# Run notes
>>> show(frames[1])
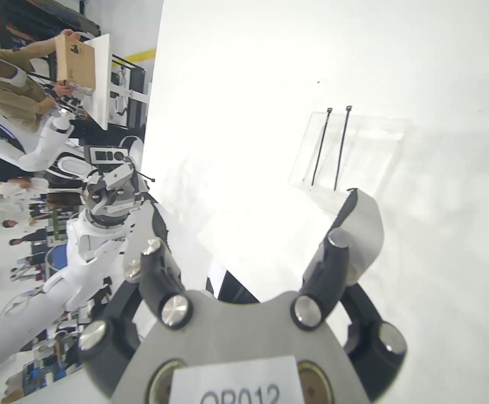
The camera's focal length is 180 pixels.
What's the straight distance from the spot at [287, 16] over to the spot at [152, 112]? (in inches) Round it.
19
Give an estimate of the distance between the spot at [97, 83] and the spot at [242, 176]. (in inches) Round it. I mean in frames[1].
65
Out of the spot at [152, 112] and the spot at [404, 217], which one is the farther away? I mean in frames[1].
spot at [152, 112]
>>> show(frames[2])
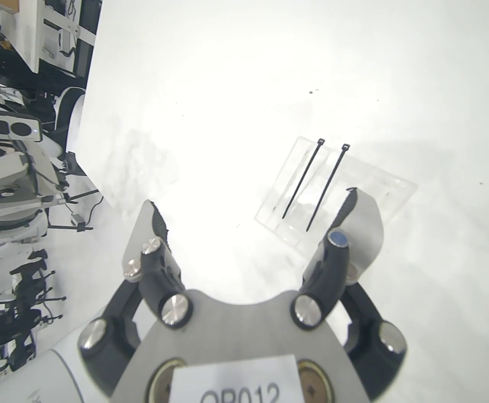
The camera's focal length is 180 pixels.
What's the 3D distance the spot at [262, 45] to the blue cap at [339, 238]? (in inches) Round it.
9
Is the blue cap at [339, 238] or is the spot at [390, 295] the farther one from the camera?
spot at [390, 295]
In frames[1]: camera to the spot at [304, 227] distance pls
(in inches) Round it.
10
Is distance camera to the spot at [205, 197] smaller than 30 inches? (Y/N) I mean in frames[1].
Y
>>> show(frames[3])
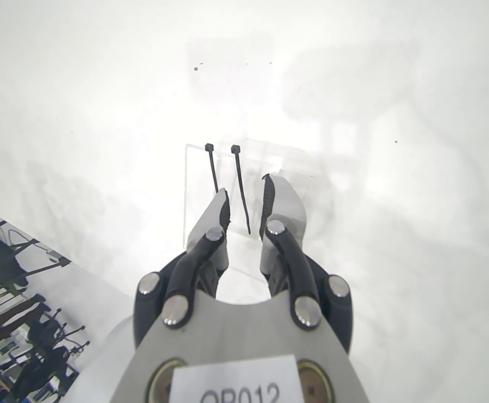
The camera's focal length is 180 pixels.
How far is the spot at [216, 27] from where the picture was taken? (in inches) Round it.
5
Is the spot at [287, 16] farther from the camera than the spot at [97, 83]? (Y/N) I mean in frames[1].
N
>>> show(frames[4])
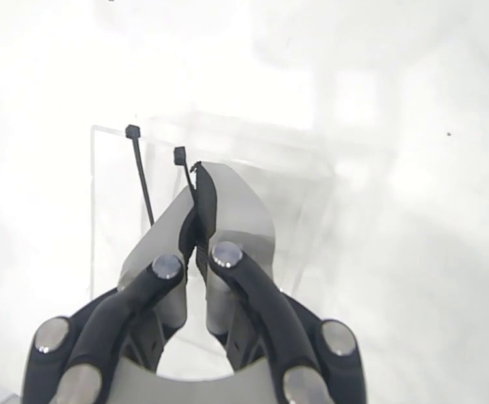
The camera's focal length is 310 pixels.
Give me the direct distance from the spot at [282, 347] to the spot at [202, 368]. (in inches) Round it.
6
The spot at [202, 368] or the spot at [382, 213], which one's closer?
spot at [382, 213]
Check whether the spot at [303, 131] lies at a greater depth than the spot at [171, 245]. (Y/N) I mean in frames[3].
N
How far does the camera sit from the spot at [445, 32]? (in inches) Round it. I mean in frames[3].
3
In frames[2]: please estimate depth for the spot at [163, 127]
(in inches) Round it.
12
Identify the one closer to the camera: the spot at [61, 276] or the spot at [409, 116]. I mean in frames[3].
spot at [409, 116]
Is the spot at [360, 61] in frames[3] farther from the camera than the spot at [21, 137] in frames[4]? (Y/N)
N
